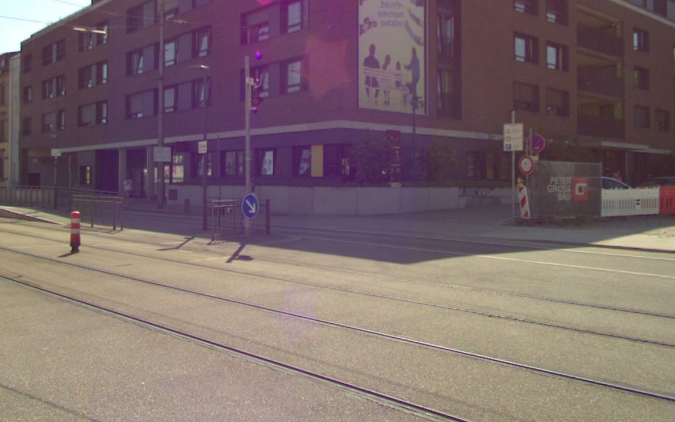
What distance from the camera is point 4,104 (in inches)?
2135

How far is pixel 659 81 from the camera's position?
167 ft

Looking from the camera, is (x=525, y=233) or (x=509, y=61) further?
(x=509, y=61)

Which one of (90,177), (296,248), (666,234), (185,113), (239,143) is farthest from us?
(90,177)

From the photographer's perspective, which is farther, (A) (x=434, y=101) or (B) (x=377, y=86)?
(A) (x=434, y=101)

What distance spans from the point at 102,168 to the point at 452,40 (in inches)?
1039

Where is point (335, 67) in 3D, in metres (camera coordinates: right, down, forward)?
(-0.11, -6.19, 25.73)

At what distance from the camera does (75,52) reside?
42.9 meters

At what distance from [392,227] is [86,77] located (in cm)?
3225

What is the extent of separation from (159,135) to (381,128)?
15.3 m

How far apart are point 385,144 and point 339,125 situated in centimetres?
225

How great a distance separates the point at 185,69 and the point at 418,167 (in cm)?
1518

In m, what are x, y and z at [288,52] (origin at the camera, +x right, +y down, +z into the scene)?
(-2.37, -7.41, 27.44)

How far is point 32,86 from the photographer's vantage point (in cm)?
4896

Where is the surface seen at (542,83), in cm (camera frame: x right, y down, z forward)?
(1251, -774, 3793)

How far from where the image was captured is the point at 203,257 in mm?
11461

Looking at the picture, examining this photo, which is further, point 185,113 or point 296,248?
point 185,113

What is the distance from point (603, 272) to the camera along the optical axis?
10173 mm

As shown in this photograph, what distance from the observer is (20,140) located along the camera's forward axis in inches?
2004

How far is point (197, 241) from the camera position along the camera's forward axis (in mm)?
14257

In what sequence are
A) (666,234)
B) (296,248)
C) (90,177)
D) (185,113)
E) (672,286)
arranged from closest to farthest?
(672,286)
(296,248)
(666,234)
(185,113)
(90,177)

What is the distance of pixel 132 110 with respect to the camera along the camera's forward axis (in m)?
37.8

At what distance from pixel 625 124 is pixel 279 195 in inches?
1229
